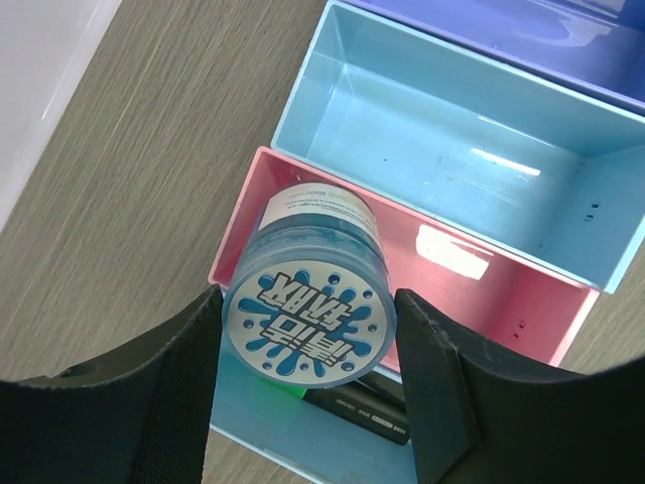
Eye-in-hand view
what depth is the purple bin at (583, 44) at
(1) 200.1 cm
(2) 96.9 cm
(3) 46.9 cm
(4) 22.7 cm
(4) 22.7 cm
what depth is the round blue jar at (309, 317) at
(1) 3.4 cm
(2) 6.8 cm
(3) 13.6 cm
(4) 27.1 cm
(3) 13.6 cm
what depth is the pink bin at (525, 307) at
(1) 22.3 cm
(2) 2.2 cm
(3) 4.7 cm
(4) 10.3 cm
(1) 22.3 cm
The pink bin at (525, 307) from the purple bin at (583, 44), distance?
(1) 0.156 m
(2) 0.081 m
(1) 0.156 m
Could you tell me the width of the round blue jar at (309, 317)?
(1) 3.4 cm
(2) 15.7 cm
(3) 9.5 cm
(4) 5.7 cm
(4) 5.7 cm
